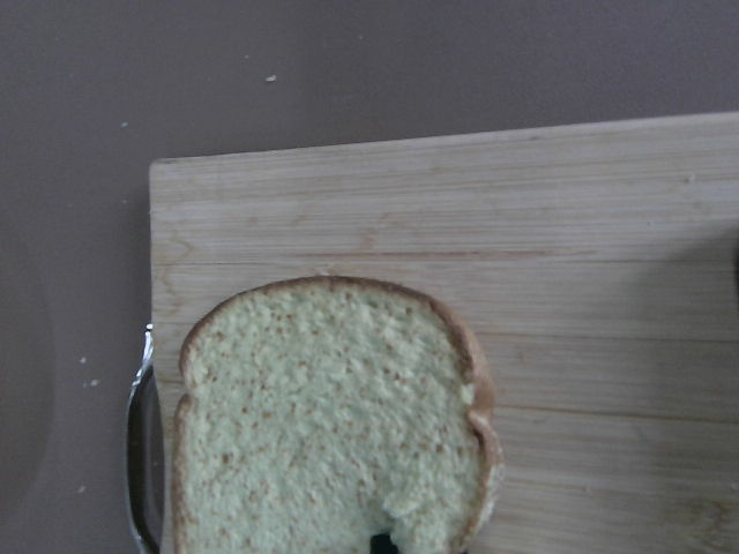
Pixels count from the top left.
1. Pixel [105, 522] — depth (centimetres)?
Close to 23.7cm.
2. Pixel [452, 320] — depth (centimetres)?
Close to 15.5cm.
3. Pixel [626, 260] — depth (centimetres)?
Close to 15.7cm.
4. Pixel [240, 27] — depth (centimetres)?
Close to 21.9cm.
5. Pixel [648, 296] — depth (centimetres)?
Close to 15.6cm.
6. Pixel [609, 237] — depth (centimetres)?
Close to 15.9cm.
